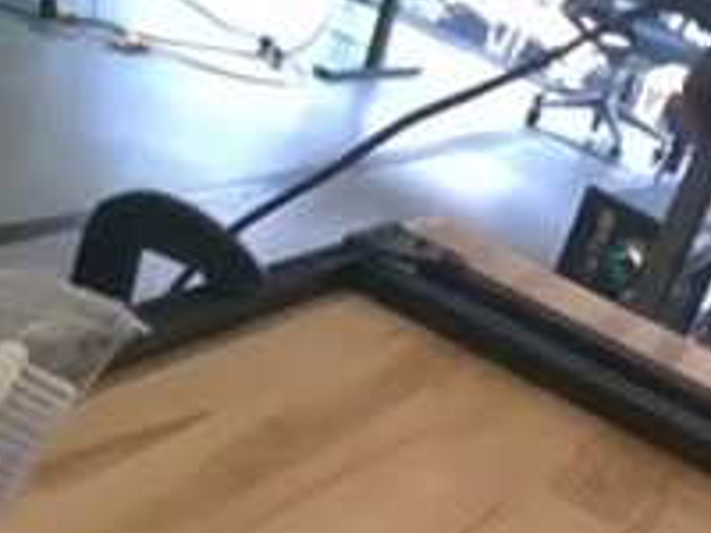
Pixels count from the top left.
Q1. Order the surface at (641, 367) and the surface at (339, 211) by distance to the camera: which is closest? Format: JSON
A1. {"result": "surface at (641, 367)"}

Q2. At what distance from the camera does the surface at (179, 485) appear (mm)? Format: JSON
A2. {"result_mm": 487}

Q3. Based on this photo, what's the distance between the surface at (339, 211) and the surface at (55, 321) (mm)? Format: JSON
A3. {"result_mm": 3168}

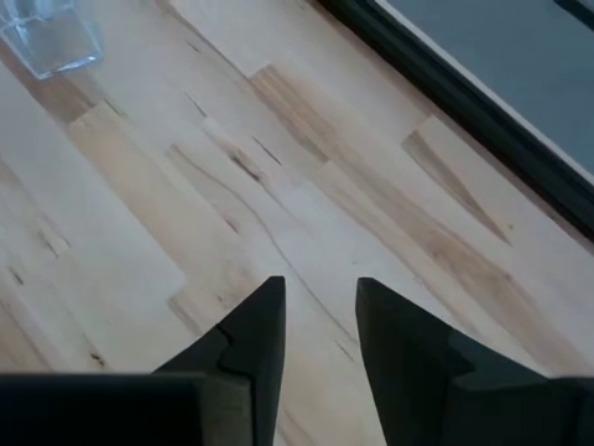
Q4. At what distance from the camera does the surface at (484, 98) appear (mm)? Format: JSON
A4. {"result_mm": 307}

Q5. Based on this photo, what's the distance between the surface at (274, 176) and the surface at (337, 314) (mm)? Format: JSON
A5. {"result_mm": 106}

